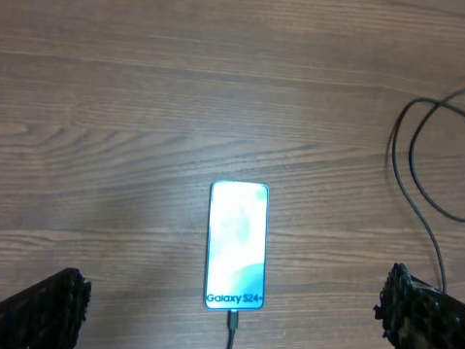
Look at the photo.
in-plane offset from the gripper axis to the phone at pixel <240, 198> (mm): 1 to the right, then 135 down
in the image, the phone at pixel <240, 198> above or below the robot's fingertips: above
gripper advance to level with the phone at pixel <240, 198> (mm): 285
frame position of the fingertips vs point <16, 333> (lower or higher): higher
